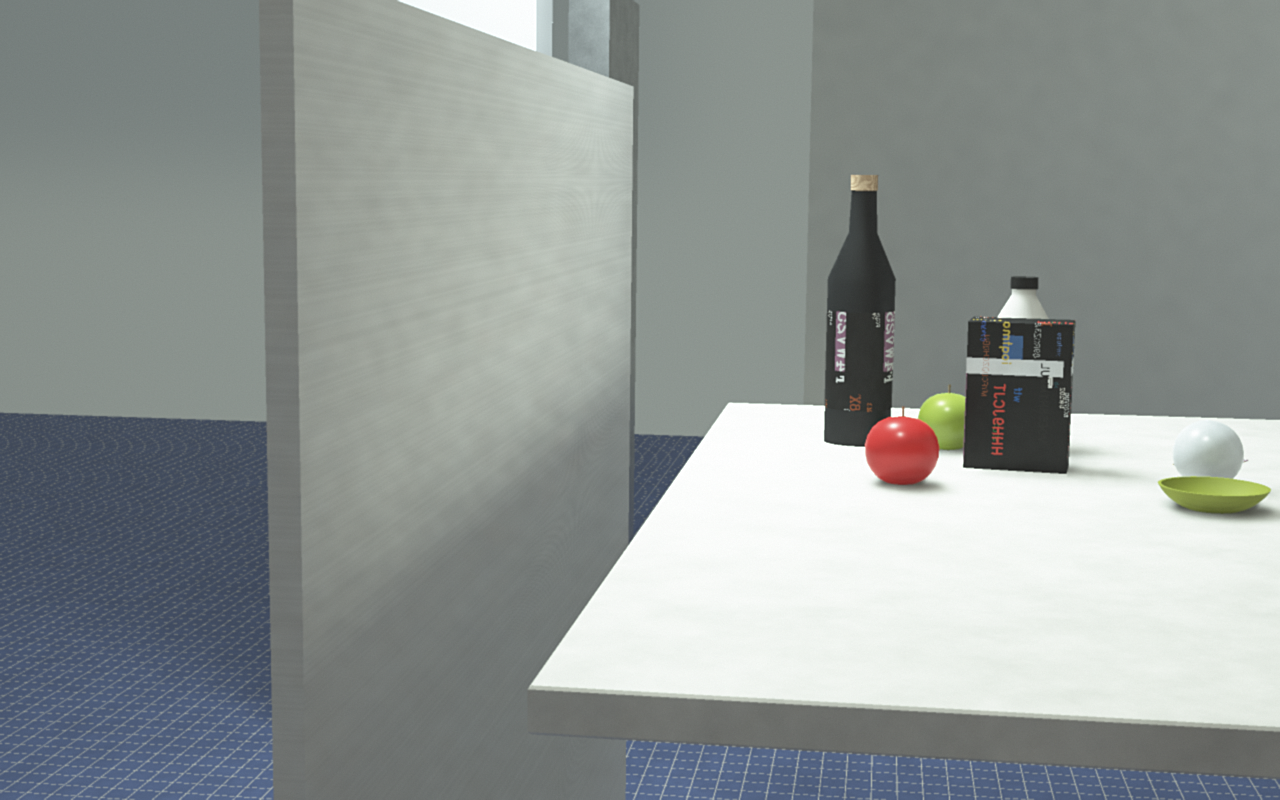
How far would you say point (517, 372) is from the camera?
5.063 feet

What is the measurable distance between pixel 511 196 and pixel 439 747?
494 millimetres

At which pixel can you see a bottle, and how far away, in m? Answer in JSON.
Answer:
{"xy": [859, 326], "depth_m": 1.847}

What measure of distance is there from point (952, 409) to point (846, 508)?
35.0 centimetres

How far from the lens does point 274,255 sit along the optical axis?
3.136 feet

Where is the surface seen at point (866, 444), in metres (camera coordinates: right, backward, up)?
(0.221, -1.631, -0.043)

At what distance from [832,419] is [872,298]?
144mm

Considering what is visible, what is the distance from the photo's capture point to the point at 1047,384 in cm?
169.9

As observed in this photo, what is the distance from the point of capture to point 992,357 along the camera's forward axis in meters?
1.711

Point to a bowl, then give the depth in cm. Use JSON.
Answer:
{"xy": [1214, 485], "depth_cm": 157.1}

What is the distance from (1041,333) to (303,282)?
945 millimetres

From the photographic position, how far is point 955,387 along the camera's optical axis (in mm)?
5869

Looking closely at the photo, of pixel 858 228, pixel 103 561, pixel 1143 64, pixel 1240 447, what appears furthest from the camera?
pixel 1143 64

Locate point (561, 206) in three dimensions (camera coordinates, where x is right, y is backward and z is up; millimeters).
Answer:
(-81, -1728, 200)

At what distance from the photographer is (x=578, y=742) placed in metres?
1.928

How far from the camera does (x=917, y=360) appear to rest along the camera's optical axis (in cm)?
606.9

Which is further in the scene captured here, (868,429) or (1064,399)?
(868,429)

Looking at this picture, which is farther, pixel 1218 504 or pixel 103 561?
pixel 103 561

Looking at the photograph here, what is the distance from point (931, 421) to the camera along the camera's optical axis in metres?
1.824
